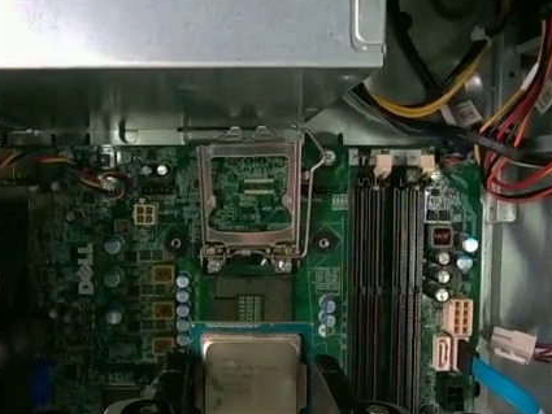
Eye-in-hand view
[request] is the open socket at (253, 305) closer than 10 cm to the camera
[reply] No.
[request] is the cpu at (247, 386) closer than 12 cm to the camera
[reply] No.
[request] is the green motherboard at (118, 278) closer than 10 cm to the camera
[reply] No.
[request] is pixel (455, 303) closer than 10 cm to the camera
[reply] No.
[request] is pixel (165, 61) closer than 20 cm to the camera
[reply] Yes.
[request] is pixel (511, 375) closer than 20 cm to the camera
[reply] No.
